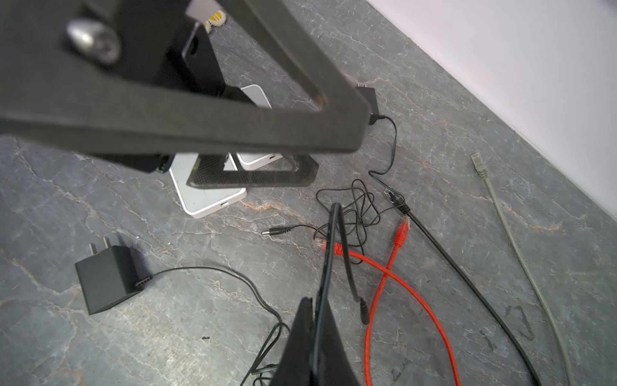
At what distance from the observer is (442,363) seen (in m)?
0.268

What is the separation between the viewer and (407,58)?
1.387ft

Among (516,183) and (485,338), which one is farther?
(516,183)

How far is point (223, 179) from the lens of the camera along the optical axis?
13.6cm

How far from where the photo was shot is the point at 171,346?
0.221 m

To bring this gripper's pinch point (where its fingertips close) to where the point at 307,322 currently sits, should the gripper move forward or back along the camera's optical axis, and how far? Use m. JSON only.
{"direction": "back", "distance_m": 0.020}

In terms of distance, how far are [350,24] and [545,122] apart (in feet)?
1.326

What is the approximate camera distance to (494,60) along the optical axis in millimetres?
397

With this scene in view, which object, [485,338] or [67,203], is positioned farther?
[485,338]

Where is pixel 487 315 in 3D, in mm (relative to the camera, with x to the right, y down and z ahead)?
(243, 168, 299)

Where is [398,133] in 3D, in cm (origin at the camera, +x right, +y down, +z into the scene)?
(14.5, -8.1, 36.3)

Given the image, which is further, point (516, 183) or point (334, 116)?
point (516, 183)

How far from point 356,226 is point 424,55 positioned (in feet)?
1.213

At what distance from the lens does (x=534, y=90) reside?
15.27 inches

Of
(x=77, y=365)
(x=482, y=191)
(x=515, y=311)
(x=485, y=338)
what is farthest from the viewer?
(x=482, y=191)

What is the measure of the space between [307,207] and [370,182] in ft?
0.338

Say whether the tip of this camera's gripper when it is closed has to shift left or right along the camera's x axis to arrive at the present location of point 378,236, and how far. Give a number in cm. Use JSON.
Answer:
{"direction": "right", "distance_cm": 9.3}

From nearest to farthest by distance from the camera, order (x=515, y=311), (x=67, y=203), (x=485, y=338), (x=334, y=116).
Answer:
(x=334, y=116) < (x=67, y=203) < (x=485, y=338) < (x=515, y=311)

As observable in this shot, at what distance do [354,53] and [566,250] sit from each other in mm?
479

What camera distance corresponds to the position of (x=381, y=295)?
0.910 feet

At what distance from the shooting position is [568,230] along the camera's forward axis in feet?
1.230

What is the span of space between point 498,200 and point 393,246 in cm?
21.7

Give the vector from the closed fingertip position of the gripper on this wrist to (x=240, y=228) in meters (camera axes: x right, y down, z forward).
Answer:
(-0.087, -0.001, 0.174)

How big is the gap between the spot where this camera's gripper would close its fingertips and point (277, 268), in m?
0.179

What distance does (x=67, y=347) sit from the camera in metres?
0.206

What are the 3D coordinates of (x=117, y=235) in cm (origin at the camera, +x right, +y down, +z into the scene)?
(-21.6, 5.3, 24.1)

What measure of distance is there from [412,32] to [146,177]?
0.531 m
